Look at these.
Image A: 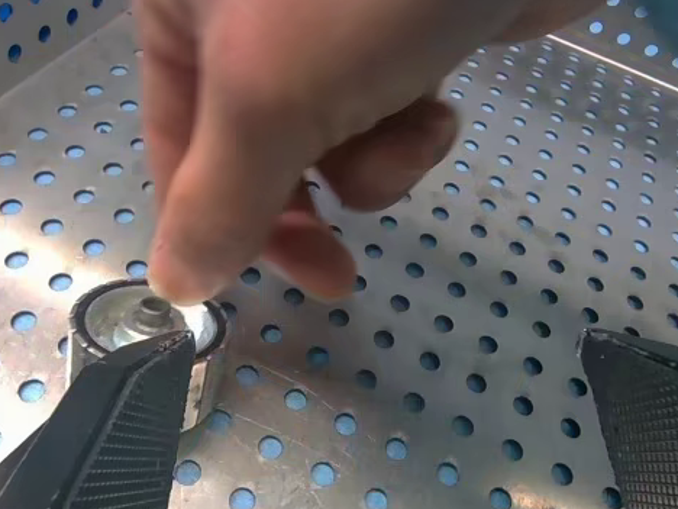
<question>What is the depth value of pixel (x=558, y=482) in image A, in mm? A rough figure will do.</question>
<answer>about 167 mm</answer>
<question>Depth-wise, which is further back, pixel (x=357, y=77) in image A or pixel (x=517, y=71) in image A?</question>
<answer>pixel (x=517, y=71) in image A</answer>
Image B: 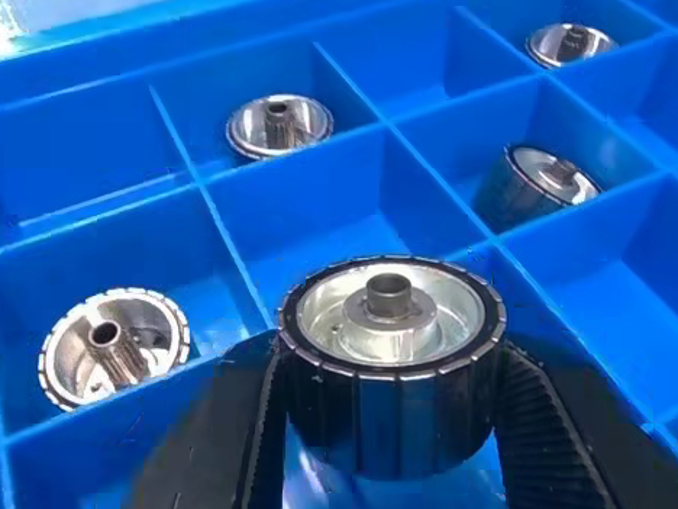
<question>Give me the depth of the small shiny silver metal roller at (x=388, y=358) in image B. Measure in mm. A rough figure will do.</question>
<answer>about 82 mm</answer>
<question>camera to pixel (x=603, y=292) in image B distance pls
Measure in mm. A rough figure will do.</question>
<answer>about 173 mm</answer>
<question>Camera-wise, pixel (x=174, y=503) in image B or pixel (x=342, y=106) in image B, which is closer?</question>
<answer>pixel (x=174, y=503) in image B</answer>
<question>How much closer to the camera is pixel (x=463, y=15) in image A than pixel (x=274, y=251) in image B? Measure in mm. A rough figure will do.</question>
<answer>96 mm</answer>
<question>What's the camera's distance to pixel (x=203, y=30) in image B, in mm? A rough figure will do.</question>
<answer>about 167 mm</answer>
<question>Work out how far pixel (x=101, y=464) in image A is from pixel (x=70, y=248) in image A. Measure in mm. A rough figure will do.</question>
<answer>about 130 mm</answer>
